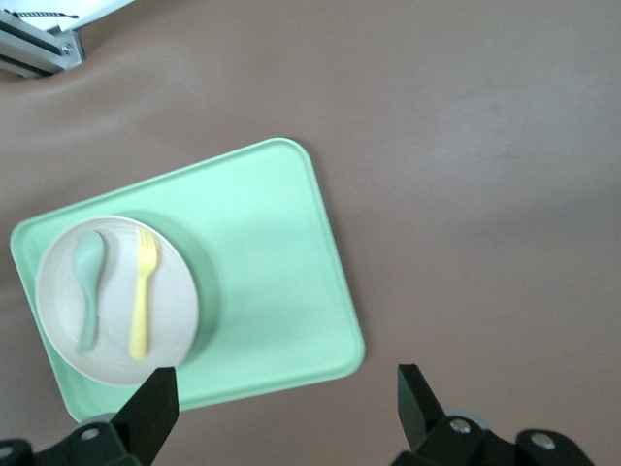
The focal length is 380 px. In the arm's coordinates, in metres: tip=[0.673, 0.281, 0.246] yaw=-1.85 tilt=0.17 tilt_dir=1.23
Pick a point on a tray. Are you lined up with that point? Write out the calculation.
Tray: pixel (243, 216)
Going straight down, the gripper lands at: (338, 267)
Gap right in the image ≈ -0.104 m
Gap up in the image ≈ 0.053 m
Image right, in the arm's axes = (cos(yaw), sin(yaw)) = (cos(-1.85), sin(-1.85)) = (-0.276, -0.961)
Image up, in the arm's axes = (-sin(yaw), cos(yaw)) = (0.961, -0.276)
Move = gap right × image right + gap up × image up = -0.104 × (-0.276, -0.961) + 0.053 × (0.961, -0.276) = (0.080, 0.085) m
New position = tip + move = (0.673, 0.281) + (0.080, 0.085) = (0.753, 0.366) m
Length of the move = √(0.080² + 0.085²) = 0.117 m
Lined up (within 0.02 m)? 0.117 ≥ 0.02, so no
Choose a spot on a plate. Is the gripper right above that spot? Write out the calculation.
Plate: pixel (173, 301)
Going straight down, the gripper lands at: (338, 267)
Gap right in the image ≈ -0.189 m
Gap up in the image ≈ -0.044 m
Image right, in the arm's axes = (cos(yaw), sin(yaw)) = (cos(-1.85), sin(-1.85)) = (-0.276, -0.961)
Image up, in the arm's axes = (-sin(yaw), cos(yaw)) = (0.961, -0.276)
Move = gap right × image right + gap up × image up = -0.189 × (-0.276, -0.961) + (-0.044) × (0.961, -0.276) = (0.010, 0.194) m
New position = tip + move = (0.673, 0.281) + (0.010, 0.194) = (0.683, 0.475) m
Length of the move = √(0.010² + 0.194²) = 0.194 m
Lined up (within 0.02 m)? 0.194 ≥ 0.02, so no
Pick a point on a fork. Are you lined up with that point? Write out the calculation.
Fork: pixel (147, 248)
Going straight down, the gripper lands at: (338, 267)
Gap right in the image ≈ -0.213 m
Gap up in the image ≈ 0.019 m
Image right, in the arm's axes = (cos(yaw), sin(yaw)) = (cos(-1.85), sin(-1.85)) = (-0.276, -0.961)
Image up, in the arm's axes = (-sin(yaw), cos(yaw)) = (0.961, -0.276)
Move = gap right × image right + gap up × image up = -0.213 × (-0.276, -0.961) + 0.019 × (0.961, -0.276) = (0.077, 0.199) m
New position = tip + move = (0.673, 0.281) + (0.077, 0.199) = (0.750, 0.480) m
Length of the move = √(0.077² + 0.199²) = 0.213 m
Lined up (within 0.02 m)? 0.213 ≥ 0.02, so no
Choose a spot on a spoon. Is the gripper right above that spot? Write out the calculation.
Spoon: pixel (89, 251)
Going straight down, the gripper lands at: (338, 267)
Gap right in the image ≈ -0.273 m
Gap up in the image ≈ 0.016 m
Image right, in the arm's axes = (cos(yaw), sin(yaw)) = (cos(-1.85), sin(-1.85)) = (-0.276, -0.961)
Image up, in the arm's axes = (-sin(yaw), cos(yaw)) = (0.961, -0.276)
Move = gap right × image right + gap up × image up = -0.273 × (-0.276, -0.961) + 0.016 × (0.961, -0.276) = (0.091, 0.258) m
New position = tip + move = (0.673, 0.281) + (0.091, 0.258) = (0.764, 0.539) m
Length of the move = √(0.091² + 0.258²) = 0.274 m
Lined up (within 0.02 m)? 0.274 ≥ 0.02, so no
